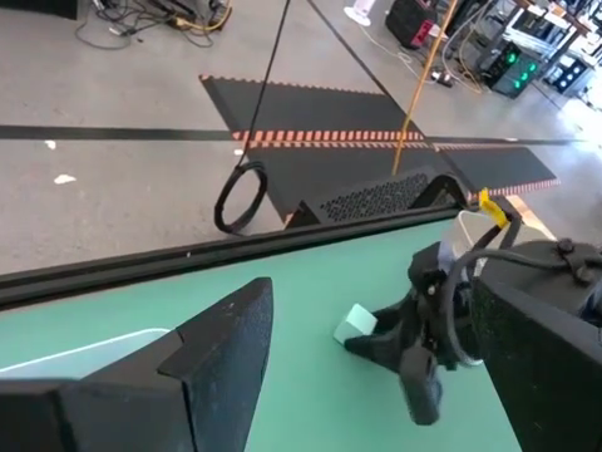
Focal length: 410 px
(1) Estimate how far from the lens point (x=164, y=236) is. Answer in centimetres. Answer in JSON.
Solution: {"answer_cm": 142.8}
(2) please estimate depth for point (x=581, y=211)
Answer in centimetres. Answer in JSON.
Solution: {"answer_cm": 309.8}
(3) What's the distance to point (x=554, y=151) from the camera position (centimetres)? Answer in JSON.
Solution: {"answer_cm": 374.9}
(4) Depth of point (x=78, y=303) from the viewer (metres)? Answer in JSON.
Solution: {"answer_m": 0.336}
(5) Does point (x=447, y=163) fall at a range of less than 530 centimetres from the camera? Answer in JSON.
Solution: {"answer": true}
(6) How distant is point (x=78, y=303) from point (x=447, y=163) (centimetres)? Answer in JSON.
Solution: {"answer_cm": 264.3}
